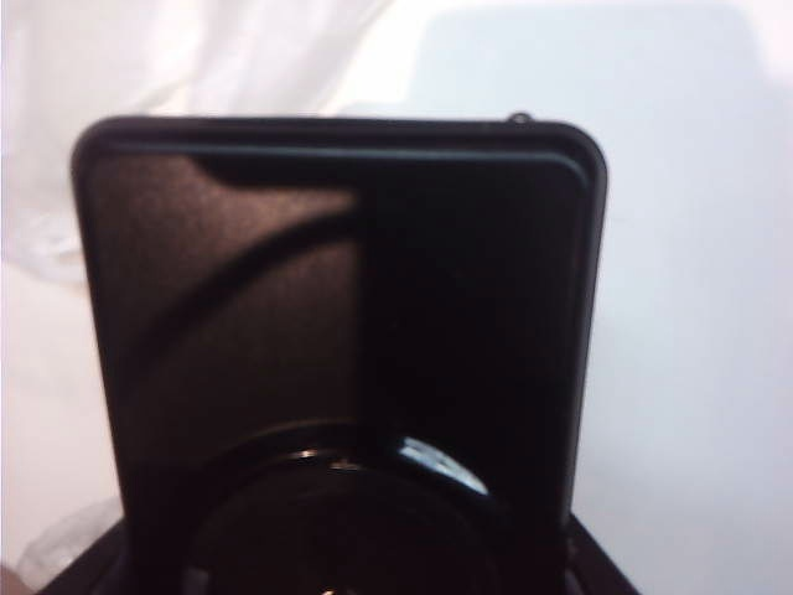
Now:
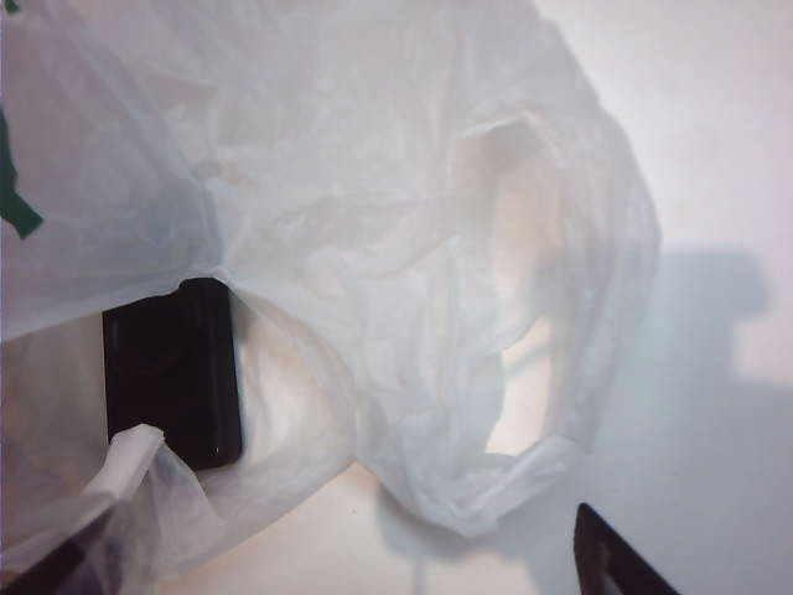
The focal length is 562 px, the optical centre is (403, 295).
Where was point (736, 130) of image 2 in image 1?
out of view
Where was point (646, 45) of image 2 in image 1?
out of view
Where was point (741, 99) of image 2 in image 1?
out of view
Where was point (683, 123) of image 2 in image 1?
out of view
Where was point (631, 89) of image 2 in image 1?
out of view
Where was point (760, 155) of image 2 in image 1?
out of view
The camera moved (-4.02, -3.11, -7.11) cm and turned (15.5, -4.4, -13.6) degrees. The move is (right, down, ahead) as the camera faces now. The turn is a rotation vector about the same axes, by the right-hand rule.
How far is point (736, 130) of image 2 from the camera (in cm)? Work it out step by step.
In image 1: out of view, so can't triangulate
Estimated depth ~ 21.6 cm
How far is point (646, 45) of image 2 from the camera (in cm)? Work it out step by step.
In image 1: out of view, so can't triangulate
Estimated depth ~ 23.2 cm
